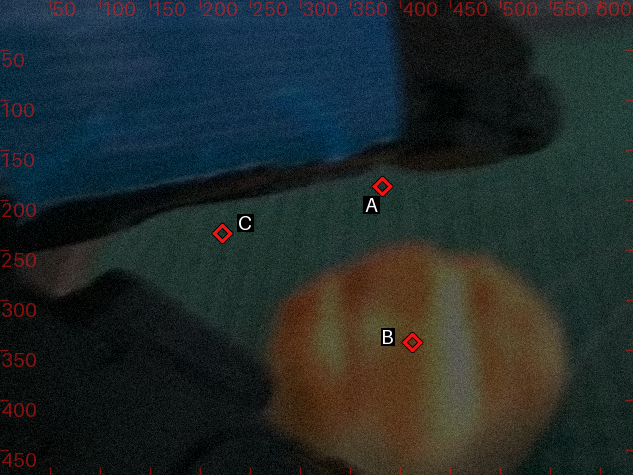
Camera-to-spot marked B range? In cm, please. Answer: 15.8 cm
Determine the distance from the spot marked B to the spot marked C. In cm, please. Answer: 13.1 cm
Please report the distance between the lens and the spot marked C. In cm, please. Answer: 27.3 cm
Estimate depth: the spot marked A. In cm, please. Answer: 28.0 cm
